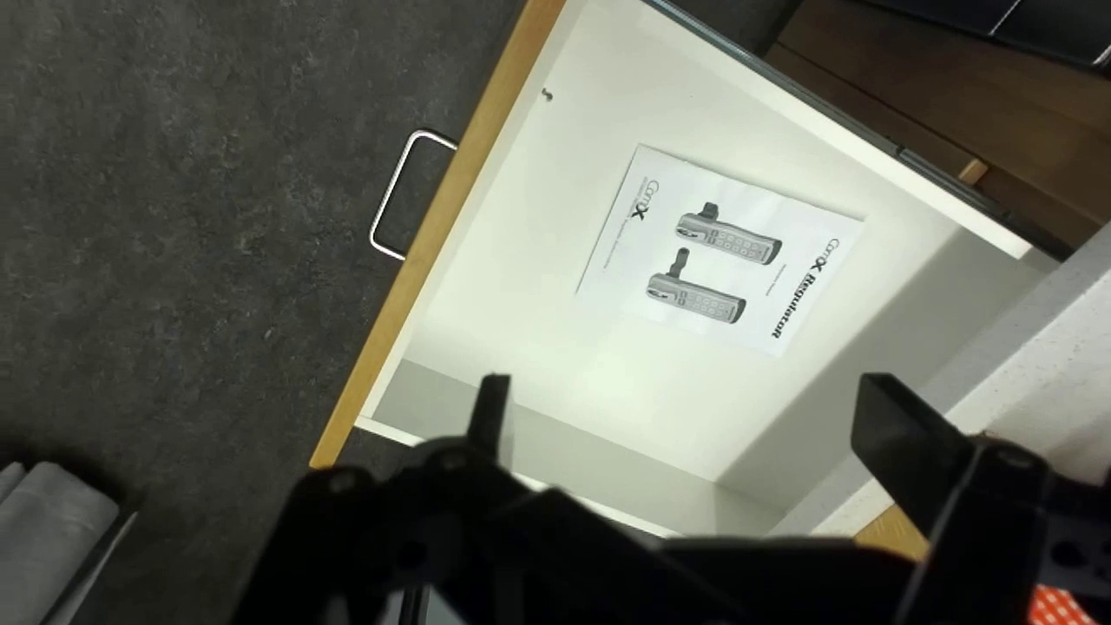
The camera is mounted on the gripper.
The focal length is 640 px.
(1) From the camera's viewpoint, on which side of the printed leaflet located at 720,253 is the silver handle located at 386,198 located: right or left?
Solution: left
(2) If the photo were rotated 90 degrees counterclockwise, would the silver handle located at 386,198 appear below or above the printed leaflet located at 720,253?
Solution: below
